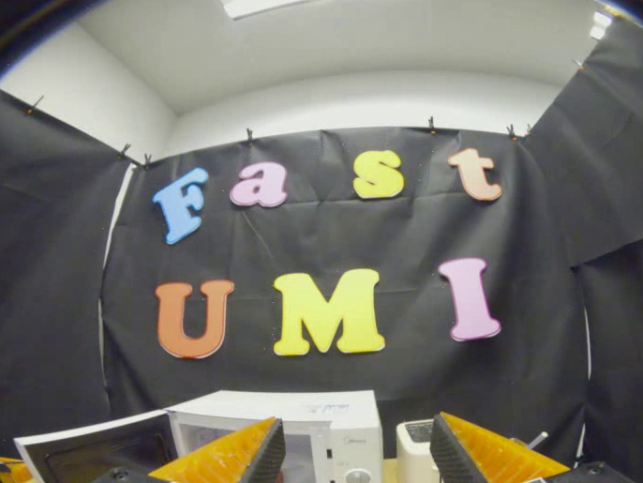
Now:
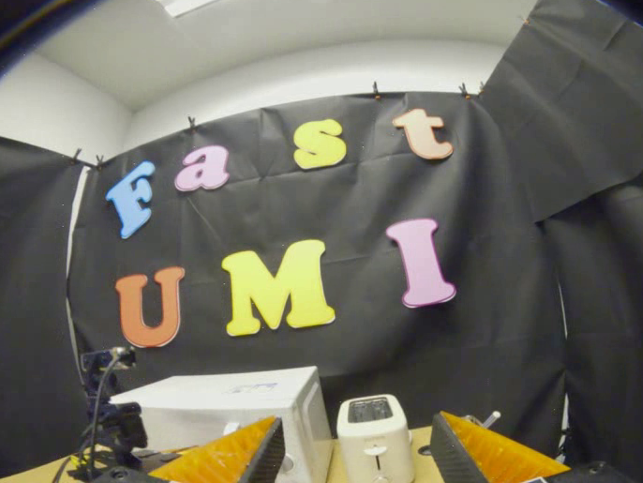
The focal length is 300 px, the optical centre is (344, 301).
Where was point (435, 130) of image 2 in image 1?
[486, 171]
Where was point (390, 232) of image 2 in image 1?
[442, 268]
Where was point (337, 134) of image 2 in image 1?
[396, 166]
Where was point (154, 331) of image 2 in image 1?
[194, 342]
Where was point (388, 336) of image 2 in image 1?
[434, 366]
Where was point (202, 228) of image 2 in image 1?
[256, 245]
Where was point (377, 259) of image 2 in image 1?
[428, 293]
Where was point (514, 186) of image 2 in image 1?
[553, 231]
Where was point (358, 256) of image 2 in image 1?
[410, 289]
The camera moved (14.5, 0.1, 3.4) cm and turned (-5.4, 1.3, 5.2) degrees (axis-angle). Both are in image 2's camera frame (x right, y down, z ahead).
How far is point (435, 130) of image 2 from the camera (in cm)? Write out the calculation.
In image 1: (486, 171)
Lens distortion: too large to triangulate
Depth ≈ 93.8 cm
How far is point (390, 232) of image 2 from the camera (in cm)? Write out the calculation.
In image 1: (442, 268)
Lens distortion: too large to triangulate
Depth ≈ 91.4 cm
